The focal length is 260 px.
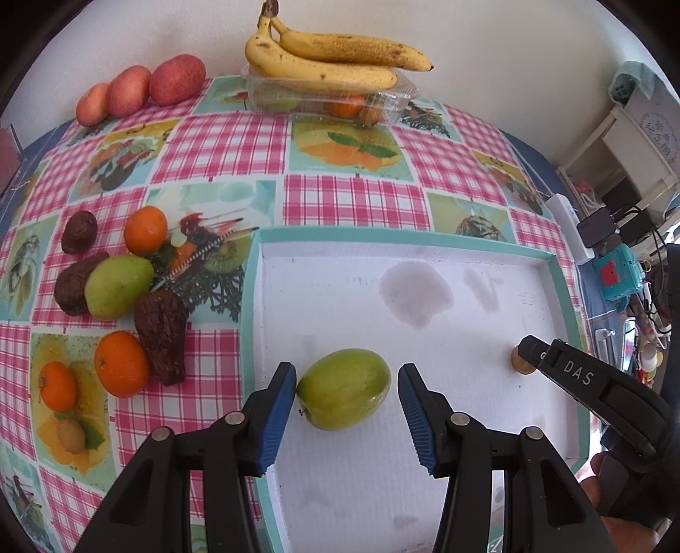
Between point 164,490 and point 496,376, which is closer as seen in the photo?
point 164,490

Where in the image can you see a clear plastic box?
(327, 100)

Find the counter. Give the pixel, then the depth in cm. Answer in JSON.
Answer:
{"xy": [353, 200], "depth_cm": 19.0}

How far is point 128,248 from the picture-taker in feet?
0.41

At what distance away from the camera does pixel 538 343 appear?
14.3cm

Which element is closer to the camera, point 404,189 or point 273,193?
point 273,193

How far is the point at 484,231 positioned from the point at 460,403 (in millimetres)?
158

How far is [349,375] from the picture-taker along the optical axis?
0.331 feet

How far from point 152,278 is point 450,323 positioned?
20.1 cm

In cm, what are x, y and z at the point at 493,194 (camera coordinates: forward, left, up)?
(23.7, -16.4, 11.6)

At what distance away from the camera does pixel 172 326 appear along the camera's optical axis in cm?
11.5

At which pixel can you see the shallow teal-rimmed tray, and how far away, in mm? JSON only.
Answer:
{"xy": [468, 243], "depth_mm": 175}

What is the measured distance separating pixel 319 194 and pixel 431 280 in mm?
105

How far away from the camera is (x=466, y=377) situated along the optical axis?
0.535ft

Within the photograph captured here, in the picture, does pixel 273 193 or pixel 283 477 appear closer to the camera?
pixel 283 477

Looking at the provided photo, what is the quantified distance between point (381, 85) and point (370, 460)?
1.054 ft

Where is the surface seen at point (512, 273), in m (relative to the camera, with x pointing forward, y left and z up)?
(0.210, -0.159, 0.025)

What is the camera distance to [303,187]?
18.4 cm

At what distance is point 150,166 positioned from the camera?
16.2cm

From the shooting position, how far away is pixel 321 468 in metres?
0.12
